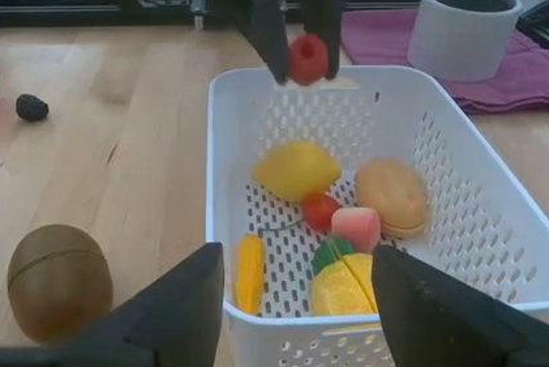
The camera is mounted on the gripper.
tool tip to the basket located at 493,251 = 0.16 meters.
